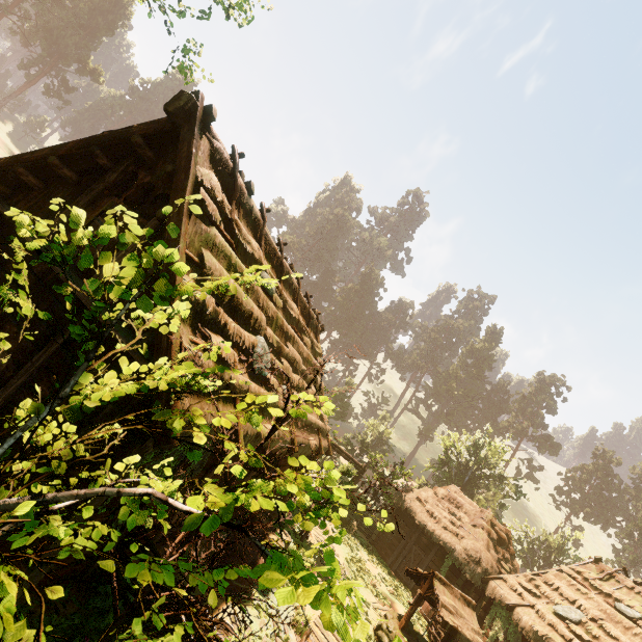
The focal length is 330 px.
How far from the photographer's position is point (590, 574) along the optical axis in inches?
644

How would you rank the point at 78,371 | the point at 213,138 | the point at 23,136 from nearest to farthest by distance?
the point at 78,371
the point at 213,138
the point at 23,136

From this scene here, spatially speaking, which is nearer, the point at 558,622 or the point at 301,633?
the point at 301,633

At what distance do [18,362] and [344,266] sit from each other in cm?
7524

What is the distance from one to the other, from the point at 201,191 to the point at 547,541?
50069mm

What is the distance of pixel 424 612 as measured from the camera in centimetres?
1641

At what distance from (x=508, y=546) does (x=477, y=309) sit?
206 ft

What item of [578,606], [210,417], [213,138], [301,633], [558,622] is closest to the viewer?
[210,417]

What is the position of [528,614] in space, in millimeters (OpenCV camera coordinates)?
(9098, 12871, 14389)

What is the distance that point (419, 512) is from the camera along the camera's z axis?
20.6m

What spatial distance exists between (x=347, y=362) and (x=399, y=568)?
1844 inches

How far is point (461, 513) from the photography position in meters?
20.3

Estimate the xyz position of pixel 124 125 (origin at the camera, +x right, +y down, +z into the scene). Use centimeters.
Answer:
(-4625, -4605, 7905)

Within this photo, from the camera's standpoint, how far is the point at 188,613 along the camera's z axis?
397 centimetres

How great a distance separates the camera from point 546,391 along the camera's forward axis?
190 ft

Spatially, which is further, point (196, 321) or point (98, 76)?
point (98, 76)

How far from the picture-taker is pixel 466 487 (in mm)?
33141

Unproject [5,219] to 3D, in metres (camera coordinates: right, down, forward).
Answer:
(-6.61, -2.12, 7.06)

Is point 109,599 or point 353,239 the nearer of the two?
point 109,599

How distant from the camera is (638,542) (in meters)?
42.3

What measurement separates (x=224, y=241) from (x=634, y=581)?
76.7 ft

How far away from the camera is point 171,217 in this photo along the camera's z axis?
577cm

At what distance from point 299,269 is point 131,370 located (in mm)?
68616
